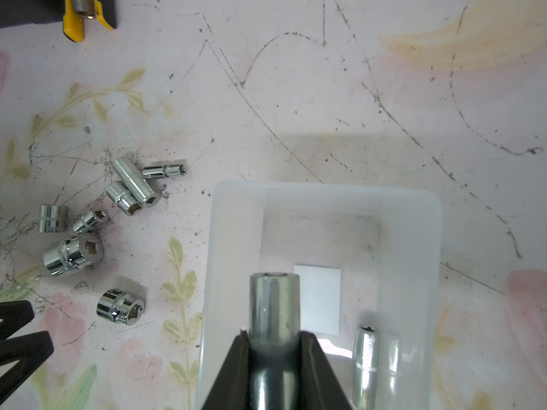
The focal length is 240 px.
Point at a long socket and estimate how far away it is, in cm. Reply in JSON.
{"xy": [275, 297], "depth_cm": 8.2}
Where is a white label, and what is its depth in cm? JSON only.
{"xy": [318, 294], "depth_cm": 18.4}
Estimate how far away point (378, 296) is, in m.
0.174
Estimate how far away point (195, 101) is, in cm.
21.8
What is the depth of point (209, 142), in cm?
21.3
